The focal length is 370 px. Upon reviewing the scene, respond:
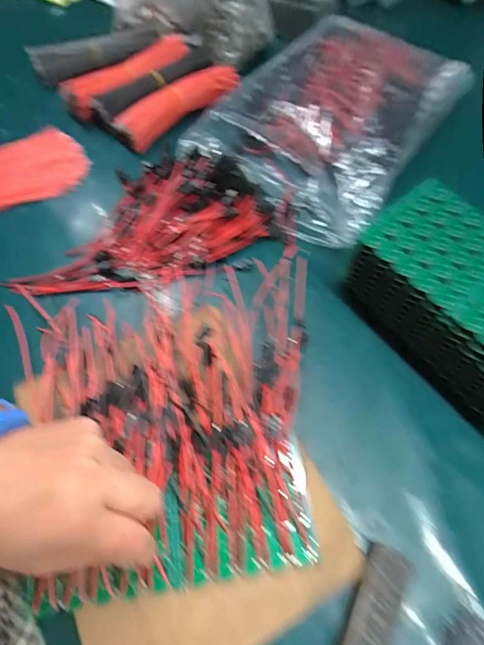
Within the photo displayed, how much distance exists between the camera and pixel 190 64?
1.671 feet

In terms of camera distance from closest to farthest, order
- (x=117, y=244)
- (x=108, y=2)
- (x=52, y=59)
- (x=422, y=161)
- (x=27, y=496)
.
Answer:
(x=27, y=496)
(x=117, y=244)
(x=422, y=161)
(x=52, y=59)
(x=108, y=2)

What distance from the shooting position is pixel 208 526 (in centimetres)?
26.2

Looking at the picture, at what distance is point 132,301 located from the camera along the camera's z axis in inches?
14.41

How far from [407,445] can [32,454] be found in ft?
0.920

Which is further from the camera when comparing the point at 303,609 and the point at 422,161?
the point at 422,161

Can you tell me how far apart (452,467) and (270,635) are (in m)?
0.189

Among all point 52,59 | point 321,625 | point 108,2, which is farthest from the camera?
point 108,2

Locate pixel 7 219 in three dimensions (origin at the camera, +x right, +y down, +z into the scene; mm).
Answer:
(-254, -111, 401)

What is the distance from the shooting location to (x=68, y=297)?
359 mm

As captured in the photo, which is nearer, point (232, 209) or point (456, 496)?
point (456, 496)

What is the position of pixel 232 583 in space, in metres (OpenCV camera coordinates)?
(-0.007, 0.184, 0.254)

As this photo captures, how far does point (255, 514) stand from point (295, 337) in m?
0.139

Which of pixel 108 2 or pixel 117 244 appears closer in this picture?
pixel 117 244

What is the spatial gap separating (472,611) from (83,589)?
0.268 meters

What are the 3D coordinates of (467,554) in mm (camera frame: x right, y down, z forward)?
(168, 172, 269)

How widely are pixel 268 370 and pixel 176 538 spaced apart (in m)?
0.139

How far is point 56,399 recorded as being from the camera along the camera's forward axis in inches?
12.08

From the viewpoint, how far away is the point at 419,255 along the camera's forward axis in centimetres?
31.1

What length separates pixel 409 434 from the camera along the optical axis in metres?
0.314

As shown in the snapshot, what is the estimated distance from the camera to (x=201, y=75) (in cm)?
51.0

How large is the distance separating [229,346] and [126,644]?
0.213 meters

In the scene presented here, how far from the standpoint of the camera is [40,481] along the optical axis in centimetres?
19.3
